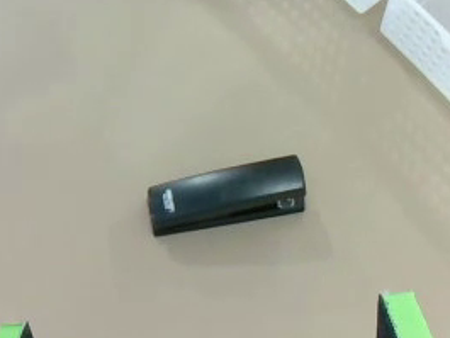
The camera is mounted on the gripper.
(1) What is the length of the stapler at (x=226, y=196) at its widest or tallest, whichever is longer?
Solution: around 11.4 cm
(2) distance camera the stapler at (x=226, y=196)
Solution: around 43.4 cm
